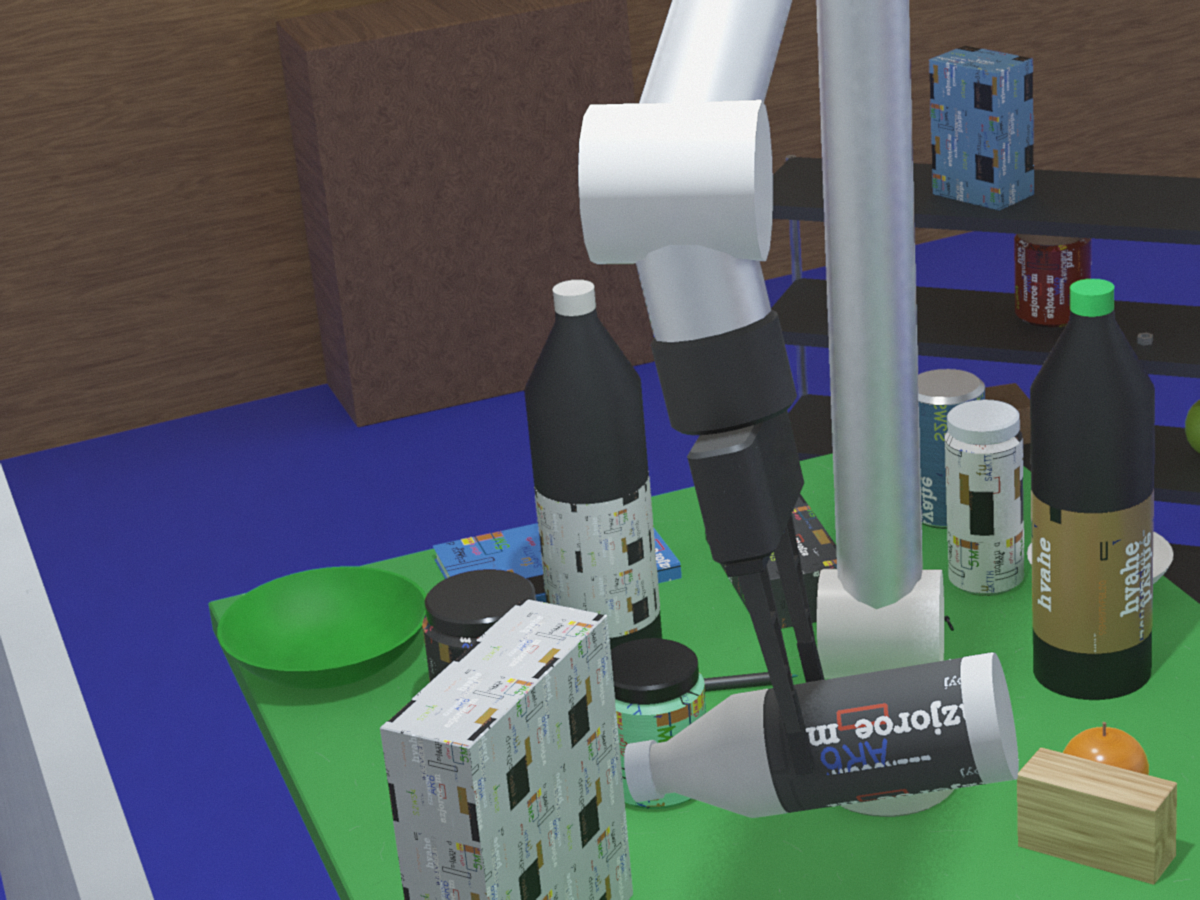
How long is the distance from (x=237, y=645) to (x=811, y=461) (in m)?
0.568

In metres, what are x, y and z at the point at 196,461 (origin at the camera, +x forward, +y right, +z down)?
(4.379, -0.706, 0.020)

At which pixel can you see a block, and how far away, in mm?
(1097, 815), 1642 mm

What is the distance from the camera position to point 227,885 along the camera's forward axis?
10.493 ft

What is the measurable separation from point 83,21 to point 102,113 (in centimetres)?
16.3

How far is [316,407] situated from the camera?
454.8cm

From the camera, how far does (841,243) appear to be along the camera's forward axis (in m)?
1.614

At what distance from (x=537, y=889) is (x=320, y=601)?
548 millimetres

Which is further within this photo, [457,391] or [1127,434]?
[457,391]

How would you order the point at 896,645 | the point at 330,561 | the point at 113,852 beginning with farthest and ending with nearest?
the point at 330,561
the point at 896,645
the point at 113,852

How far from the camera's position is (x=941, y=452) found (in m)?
2.080

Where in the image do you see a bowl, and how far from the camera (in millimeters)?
(323, 626), 2037 millimeters

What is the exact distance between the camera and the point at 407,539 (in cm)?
403.9

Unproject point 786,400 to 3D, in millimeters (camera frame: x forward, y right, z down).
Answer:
(1199, 89, -24)

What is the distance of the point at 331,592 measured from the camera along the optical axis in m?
2.050

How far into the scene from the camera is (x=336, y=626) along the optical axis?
2.037 m

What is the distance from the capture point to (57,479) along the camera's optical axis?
14.304 ft

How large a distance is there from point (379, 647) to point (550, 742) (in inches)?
19.01

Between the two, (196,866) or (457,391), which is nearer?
(196,866)
